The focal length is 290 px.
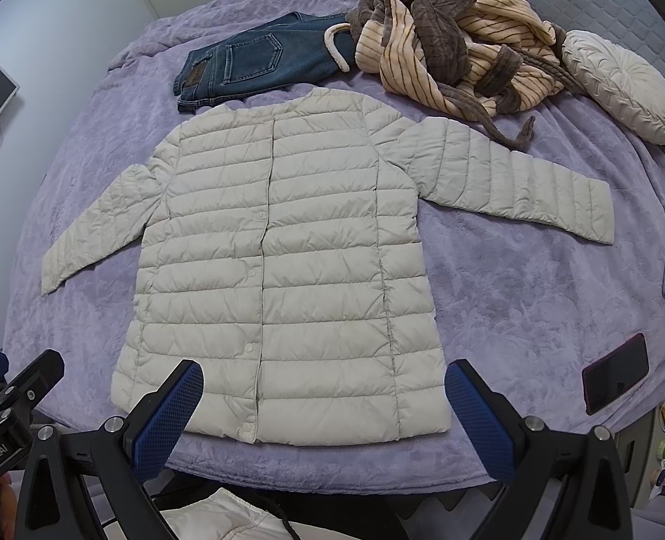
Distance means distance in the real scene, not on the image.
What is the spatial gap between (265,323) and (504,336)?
0.960 ft

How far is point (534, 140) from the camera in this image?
15.38 inches

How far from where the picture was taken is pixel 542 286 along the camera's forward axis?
32.2 cm

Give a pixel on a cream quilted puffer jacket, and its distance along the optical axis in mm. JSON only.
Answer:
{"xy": [279, 261], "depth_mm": 339}

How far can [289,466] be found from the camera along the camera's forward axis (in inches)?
10.47

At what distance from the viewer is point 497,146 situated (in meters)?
0.380

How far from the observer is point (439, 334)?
0.301 m

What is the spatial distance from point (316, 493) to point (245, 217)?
36.5cm

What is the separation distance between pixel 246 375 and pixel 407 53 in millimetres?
519

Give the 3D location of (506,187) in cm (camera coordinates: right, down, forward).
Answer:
(25.6, -12.3, 35.5)

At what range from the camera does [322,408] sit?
27.2 cm

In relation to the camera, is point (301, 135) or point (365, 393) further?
point (301, 135)

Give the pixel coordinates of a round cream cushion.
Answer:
(619,84)

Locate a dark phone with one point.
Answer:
[614, 373]

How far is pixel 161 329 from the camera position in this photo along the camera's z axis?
0.317m

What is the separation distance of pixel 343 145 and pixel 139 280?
0.362 m

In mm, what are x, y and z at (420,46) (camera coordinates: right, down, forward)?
(154, -389, 370)

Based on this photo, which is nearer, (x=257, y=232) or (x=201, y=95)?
(x=257, y=232)

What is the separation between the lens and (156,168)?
1.378 feet

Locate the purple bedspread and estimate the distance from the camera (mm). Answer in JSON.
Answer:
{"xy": [540, 280], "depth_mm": 326}
